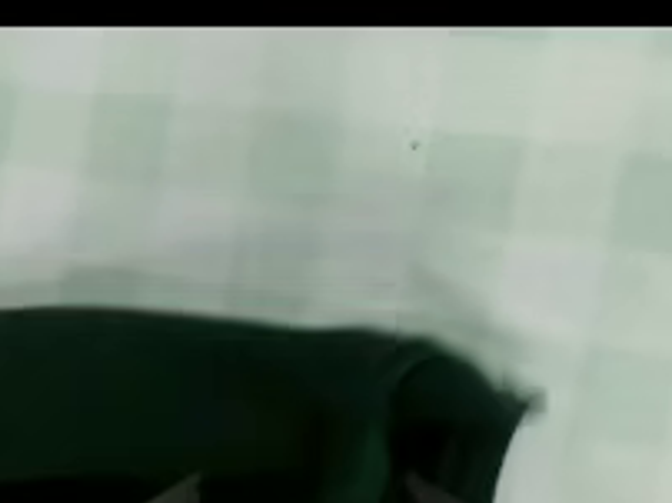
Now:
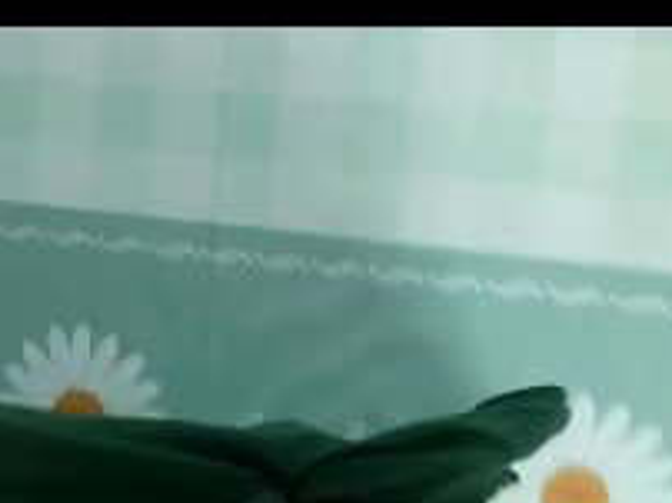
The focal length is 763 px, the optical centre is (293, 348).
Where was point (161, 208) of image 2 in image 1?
out of view
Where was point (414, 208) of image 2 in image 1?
out of view
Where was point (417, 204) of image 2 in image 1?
out of view
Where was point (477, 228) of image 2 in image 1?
out of view
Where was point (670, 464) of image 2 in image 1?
out of view
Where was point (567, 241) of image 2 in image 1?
out of view
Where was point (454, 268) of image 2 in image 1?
out of view
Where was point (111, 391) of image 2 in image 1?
out of view
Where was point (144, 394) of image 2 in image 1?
out of view
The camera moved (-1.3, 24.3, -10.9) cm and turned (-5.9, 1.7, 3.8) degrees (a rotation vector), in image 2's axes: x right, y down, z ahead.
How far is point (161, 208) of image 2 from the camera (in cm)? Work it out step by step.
In image 1: out of view, so can't triangulate
Depth ≈ 47.9 cm
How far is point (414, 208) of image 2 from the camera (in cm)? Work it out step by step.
In image 1: out of view, so can't triangulate
Depth ≈ 45.5 cm
